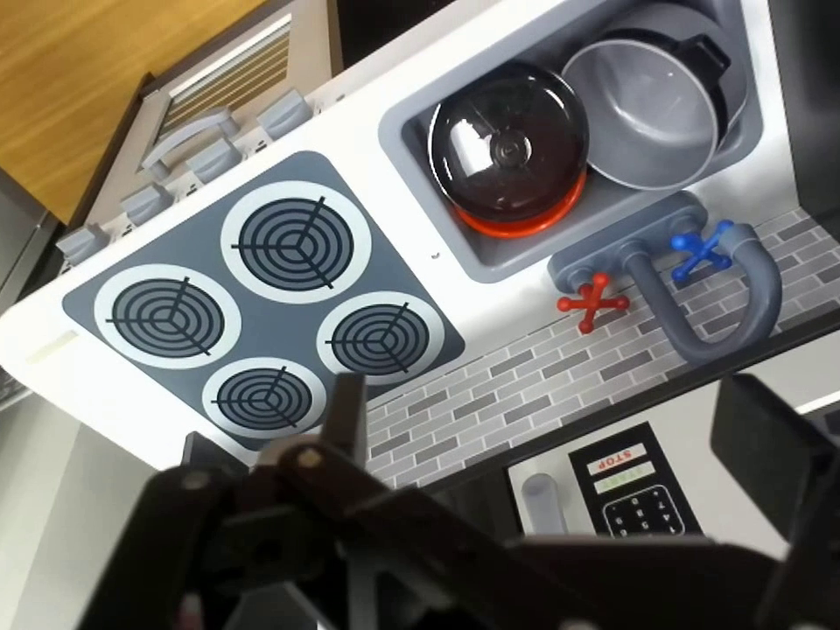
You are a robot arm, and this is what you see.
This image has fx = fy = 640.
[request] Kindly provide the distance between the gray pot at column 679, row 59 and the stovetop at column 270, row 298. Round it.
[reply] About 36 cm.
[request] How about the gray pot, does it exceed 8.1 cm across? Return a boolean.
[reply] True
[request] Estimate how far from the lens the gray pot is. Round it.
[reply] About 42 cm.
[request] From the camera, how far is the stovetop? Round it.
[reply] About 54 cm.
